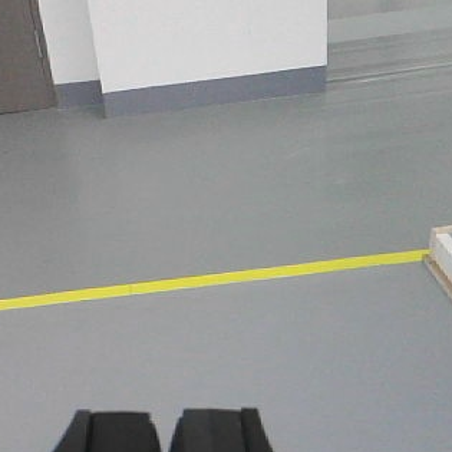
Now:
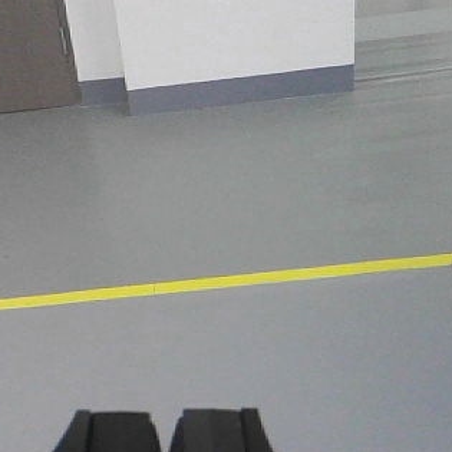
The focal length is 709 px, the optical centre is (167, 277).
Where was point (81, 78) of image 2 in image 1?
[56, 81]
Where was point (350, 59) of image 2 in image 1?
[323, 60]
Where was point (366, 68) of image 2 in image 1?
[340, 68]
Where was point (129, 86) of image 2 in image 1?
[105, 89]
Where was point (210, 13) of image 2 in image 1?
[183, 16]
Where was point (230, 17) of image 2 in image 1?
[203, 20]
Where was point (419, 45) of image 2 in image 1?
[390, 46]
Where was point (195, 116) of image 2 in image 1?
[171, 118]
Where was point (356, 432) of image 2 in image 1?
[330, 426]
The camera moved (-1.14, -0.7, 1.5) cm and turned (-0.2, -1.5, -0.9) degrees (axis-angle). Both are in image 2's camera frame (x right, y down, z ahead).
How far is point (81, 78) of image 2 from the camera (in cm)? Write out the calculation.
Same point in image 1: (56, 81)
Lens distortion: small
Corrected for the turn = (56, 81) rotated by (0.2, 1.5, 0.9) degrees = (78, 77)
Disparity in x = 78 - 81 = -3 px, too small to triangulate
Depth: about 320.3 cm
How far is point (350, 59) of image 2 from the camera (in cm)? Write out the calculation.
Same point in image 1: (323, 60)
Lens distortion: small
Corrected for the turn = (323, 60) rotated by (0.2, 1.5, 0.9) degrees = (346, 59)
Disparity in x = 346 - 350 = -4 px, too small to triangulate
Depth: about 291.7 cm
